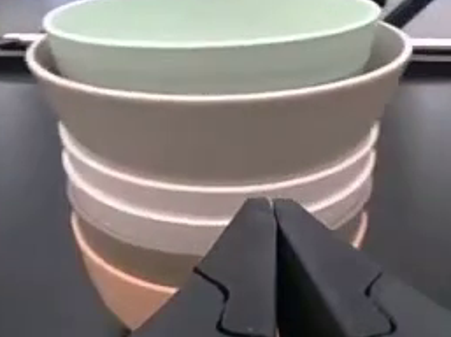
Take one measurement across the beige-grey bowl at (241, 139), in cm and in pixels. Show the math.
True span ≈ 13.0 cm
Edges: (57, 114), (387, 101)
Span in the image = √((387 − 57)² + (114 − 101)²) = 330 px
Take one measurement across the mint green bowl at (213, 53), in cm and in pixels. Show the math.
True span ≈ 12.8 cm
Edges: (48, 38), (372, 38)
Span in the image = 372 − 48 = 324 px
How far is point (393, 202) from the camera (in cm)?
44.9
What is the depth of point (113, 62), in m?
0.209
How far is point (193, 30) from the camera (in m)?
0.313
